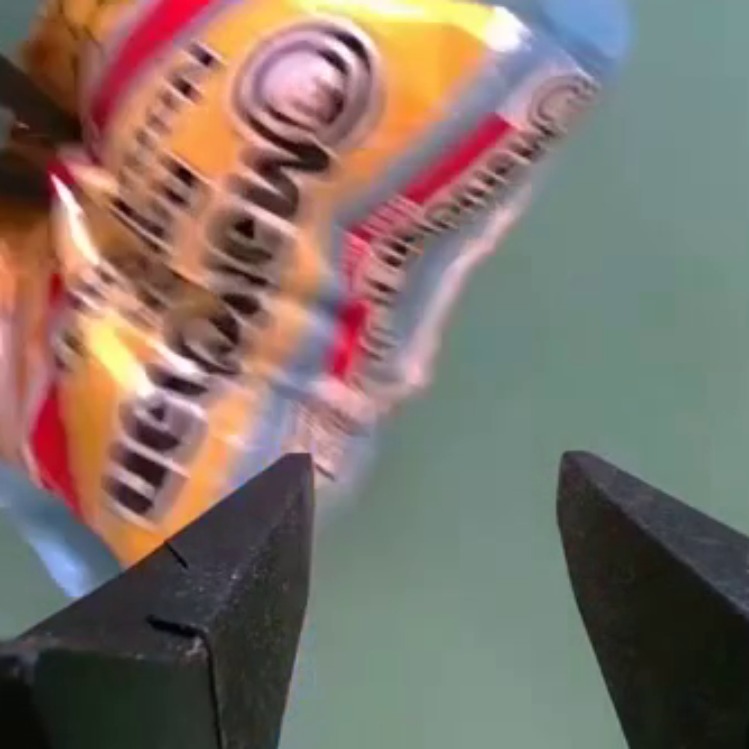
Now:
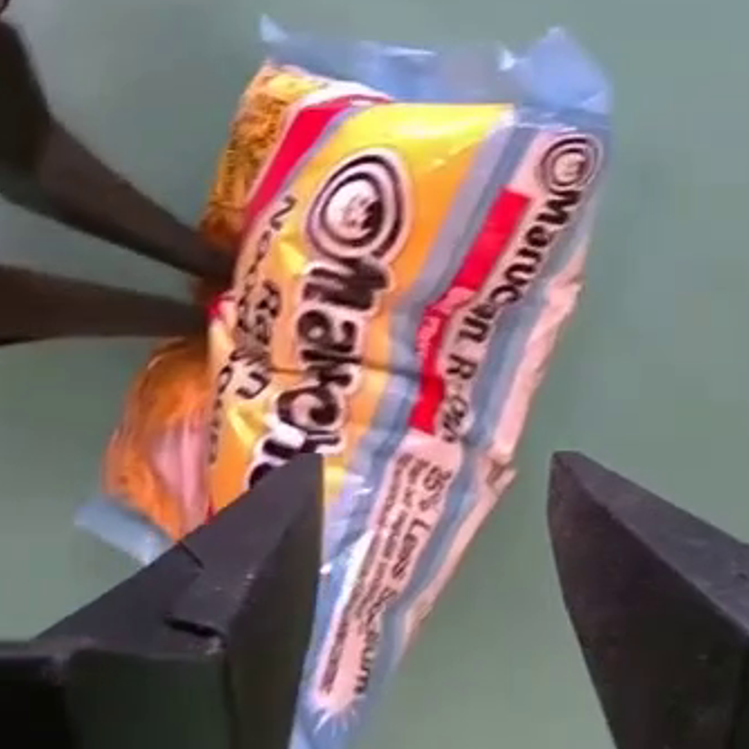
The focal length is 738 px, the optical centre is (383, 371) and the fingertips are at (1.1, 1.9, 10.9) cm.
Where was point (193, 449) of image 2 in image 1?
[8, 341]
